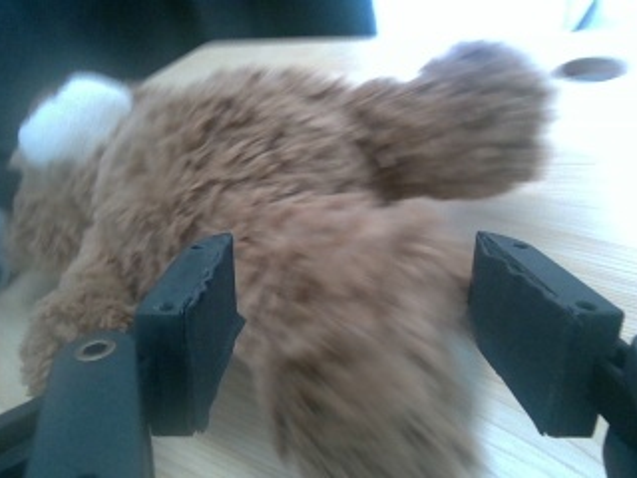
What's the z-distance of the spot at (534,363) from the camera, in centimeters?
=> 7.6
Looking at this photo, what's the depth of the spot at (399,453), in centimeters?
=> 9.0
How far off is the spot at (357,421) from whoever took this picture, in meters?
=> 0.091
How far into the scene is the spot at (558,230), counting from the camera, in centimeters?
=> 23.5
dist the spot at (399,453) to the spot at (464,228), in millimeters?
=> 182
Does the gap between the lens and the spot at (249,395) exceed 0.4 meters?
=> No.
